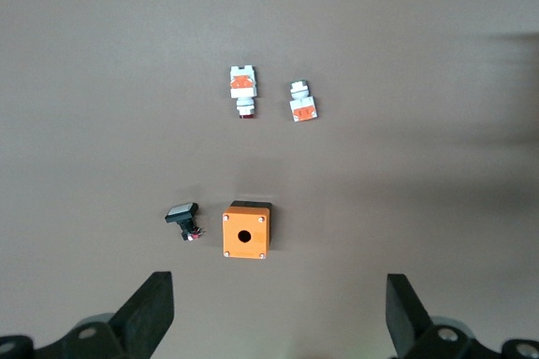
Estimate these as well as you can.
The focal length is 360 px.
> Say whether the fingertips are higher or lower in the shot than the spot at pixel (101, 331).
Higher
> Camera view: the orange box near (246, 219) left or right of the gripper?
Left
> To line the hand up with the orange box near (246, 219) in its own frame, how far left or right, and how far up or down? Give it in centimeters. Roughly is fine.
Left: 8 centimeters, down: 7 centimeters
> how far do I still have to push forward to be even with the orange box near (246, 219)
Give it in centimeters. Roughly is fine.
42 centimeters
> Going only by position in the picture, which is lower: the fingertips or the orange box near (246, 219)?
The fingertips
